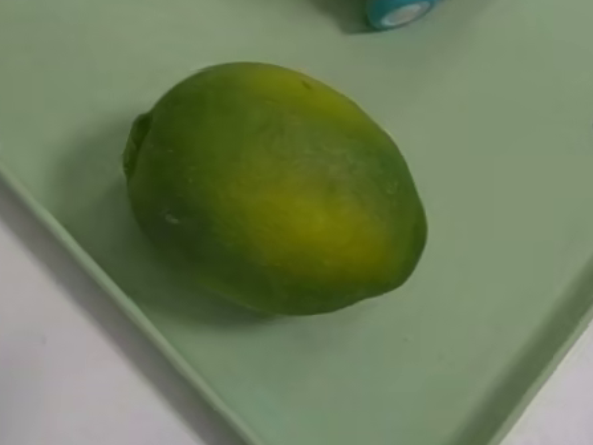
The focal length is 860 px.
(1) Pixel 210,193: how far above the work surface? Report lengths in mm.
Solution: 58 millimetres
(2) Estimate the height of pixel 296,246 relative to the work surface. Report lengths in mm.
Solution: 56 millimetres
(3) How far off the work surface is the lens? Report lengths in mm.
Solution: 261 millimetres
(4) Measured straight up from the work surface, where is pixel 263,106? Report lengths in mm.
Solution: 63 millimetres
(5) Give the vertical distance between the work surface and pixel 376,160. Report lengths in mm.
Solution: 59 millimetres
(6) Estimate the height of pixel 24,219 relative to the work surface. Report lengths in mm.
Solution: 0 millimetres
